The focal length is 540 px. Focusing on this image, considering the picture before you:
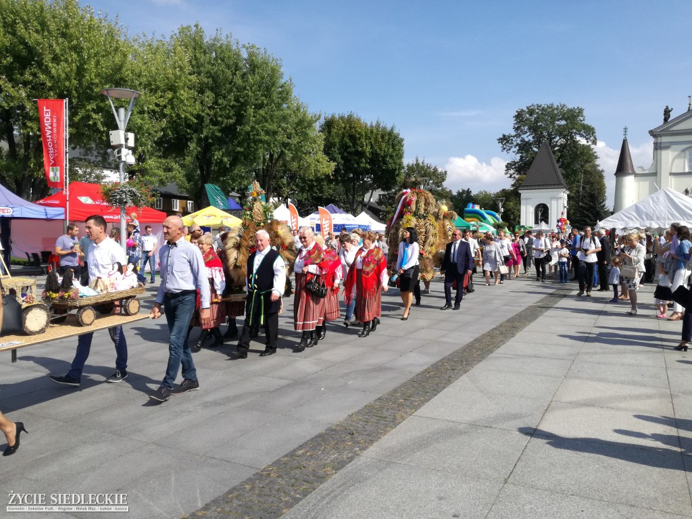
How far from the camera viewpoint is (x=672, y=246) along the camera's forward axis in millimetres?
9125

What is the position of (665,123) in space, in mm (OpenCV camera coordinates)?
(37473, -15947, 63062)

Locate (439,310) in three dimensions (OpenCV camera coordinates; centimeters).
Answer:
(209, 114, 1205)

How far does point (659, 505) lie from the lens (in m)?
3.36

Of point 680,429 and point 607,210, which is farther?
point 607,210

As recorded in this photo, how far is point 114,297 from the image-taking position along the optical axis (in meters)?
5.62

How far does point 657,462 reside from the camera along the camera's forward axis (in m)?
4.00

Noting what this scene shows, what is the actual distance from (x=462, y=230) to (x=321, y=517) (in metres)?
11.7

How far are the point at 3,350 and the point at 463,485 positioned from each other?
353 cm

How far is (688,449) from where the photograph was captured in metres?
4.23

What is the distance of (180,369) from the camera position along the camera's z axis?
6.90m

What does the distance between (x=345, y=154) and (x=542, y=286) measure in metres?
33.7

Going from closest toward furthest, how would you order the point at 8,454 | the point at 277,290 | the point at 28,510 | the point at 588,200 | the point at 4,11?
1. the point at 28,510
2. the point at 8,454
3. the point at 277,290
4. the point at 4,11
5. the point at 588,200

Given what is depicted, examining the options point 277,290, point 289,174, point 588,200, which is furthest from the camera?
point 588,200

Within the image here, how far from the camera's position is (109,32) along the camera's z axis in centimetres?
2372

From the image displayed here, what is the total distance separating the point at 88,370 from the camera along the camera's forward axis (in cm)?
676

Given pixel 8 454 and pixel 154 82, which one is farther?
pixel 154 82

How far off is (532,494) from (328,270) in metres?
4.77

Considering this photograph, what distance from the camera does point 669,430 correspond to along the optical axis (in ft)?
15.2

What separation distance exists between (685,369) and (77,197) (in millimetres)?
19957

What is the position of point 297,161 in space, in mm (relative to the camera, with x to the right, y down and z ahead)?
(-3351, -6819, 37344)

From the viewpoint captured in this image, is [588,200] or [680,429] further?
[588,200]

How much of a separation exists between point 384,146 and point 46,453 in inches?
1843
